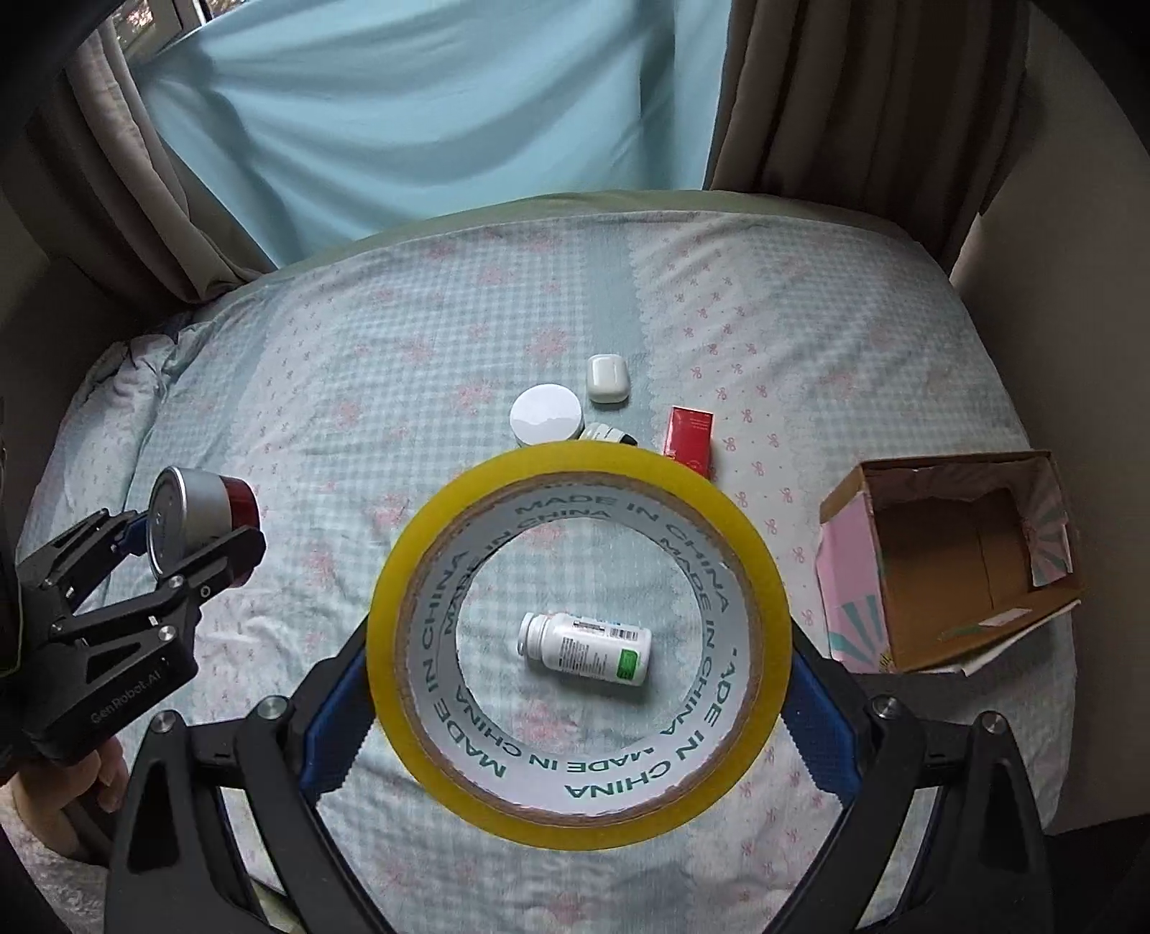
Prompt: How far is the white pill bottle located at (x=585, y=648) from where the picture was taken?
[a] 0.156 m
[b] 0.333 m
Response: [b]

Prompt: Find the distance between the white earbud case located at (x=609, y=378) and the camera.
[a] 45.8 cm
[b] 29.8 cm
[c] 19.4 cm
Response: [a]

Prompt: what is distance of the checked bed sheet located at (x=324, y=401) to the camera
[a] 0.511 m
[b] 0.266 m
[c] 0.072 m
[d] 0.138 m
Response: [a]

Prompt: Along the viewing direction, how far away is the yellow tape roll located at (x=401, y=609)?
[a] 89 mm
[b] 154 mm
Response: [a]

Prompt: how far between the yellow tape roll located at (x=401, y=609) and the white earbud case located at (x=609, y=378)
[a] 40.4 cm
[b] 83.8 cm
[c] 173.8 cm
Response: [a]

